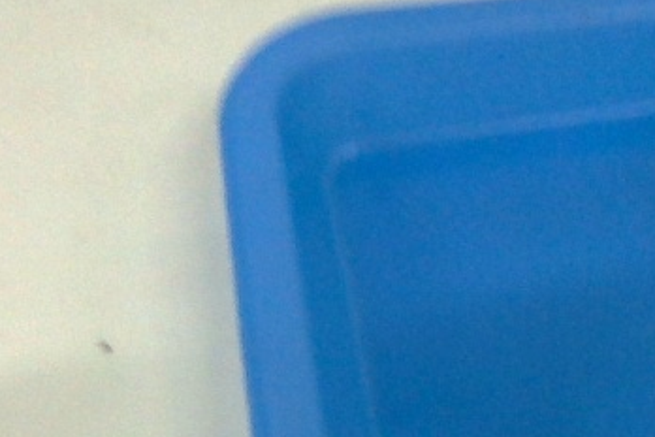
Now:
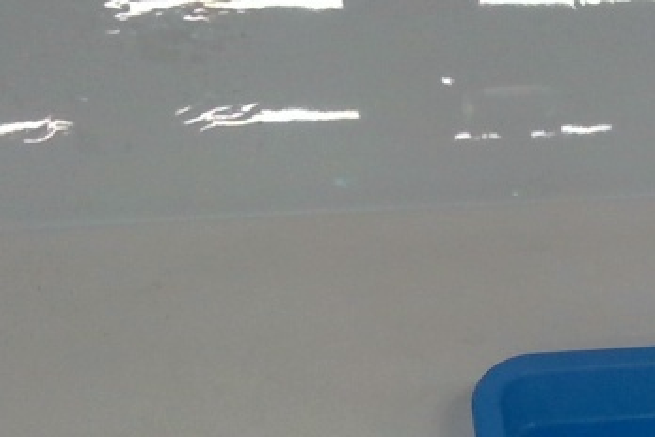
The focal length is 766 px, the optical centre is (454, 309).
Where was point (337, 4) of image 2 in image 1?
out of view
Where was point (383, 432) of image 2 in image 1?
[70, 181]
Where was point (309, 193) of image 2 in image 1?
out of view
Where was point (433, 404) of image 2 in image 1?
[170, 119]
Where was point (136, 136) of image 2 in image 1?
out of view
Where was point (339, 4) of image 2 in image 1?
out of view
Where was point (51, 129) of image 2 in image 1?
out of view
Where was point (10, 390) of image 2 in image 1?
out of view
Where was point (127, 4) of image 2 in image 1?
out of view
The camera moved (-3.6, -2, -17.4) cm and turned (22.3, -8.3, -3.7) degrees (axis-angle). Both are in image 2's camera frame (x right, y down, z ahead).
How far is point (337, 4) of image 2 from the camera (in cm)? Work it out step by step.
In image 1: out of view, so can't triangulate
Depth by eye ≈ 52.7 cm
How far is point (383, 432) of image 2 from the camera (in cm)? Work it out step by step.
In image 1: (70, 181)
Lens distortion: small
Corrected for the turn = (70, 181) rotated by (-22.3, 8.3, 3.7) degrees = (198, 462)
Parallax in x = 198 - 383 = -185 px
Pixels from centre = 198 - 454 = -256 px
Depth = (focal length * move right - pixels from centre * move ahead) / parallax = (766 * (-3.6) - (-256) * (-17.4)) / (-185) = (-2757.6 - 4454.4) / (-185) = -7212 / (-185) = 39.0 cm
